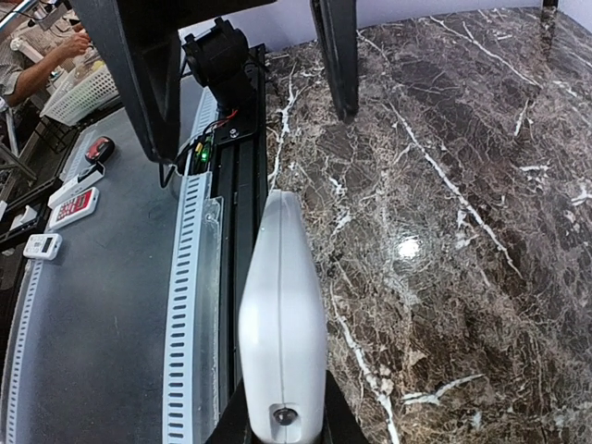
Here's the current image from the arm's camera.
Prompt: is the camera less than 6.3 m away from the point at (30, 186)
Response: Yes

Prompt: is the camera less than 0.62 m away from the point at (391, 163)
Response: Yes

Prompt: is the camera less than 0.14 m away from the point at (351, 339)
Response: No

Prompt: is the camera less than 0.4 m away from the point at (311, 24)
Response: No

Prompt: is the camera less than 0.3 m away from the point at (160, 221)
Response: No

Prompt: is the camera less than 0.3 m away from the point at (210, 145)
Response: No

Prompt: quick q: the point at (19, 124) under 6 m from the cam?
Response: Yes

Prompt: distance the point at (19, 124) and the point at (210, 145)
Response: 3.472 m

